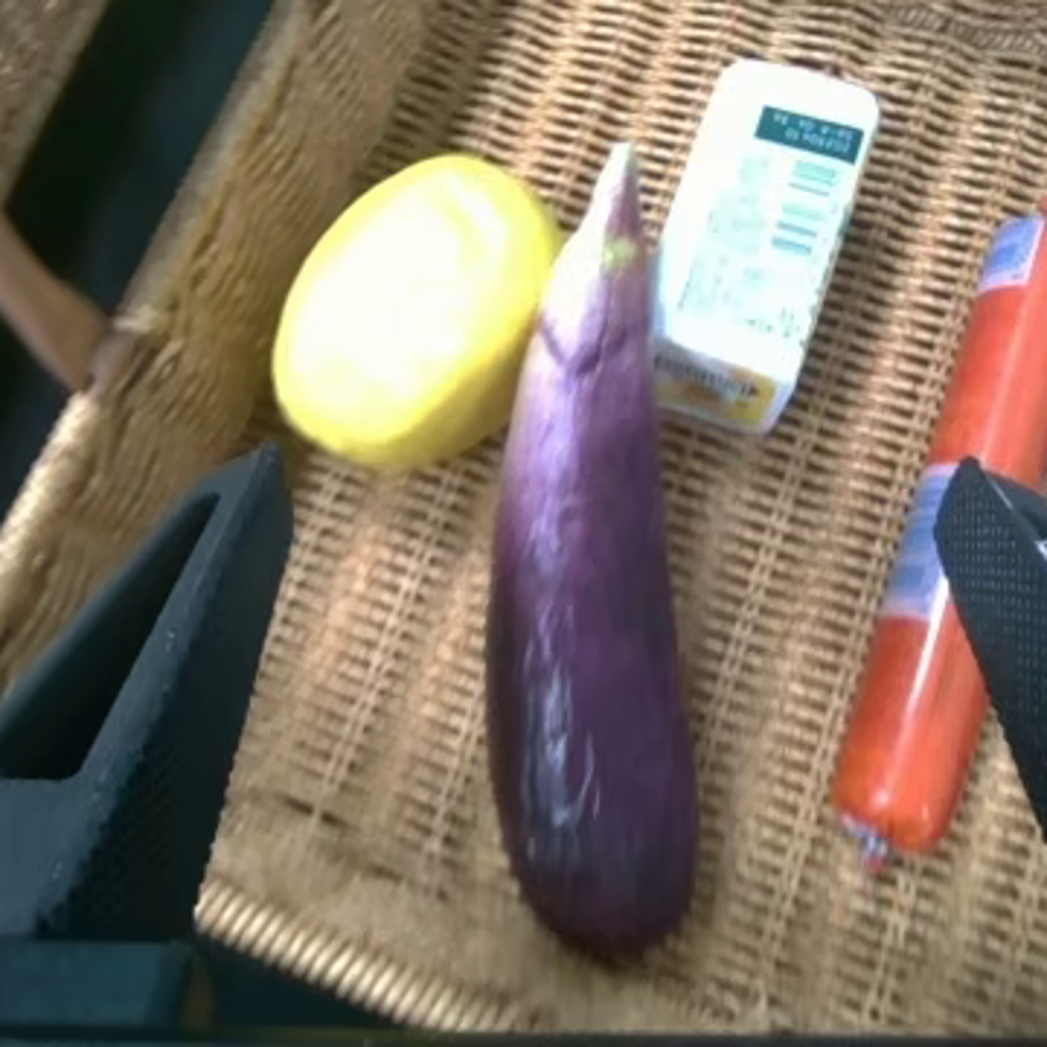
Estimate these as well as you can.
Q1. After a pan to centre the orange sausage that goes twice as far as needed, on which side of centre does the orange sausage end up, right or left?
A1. left

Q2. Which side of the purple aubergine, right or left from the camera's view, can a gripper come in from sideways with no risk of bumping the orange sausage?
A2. left

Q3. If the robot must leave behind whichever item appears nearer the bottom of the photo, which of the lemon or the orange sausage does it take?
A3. the lemon

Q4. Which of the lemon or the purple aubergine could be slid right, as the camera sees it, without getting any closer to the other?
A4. the purple aubergine

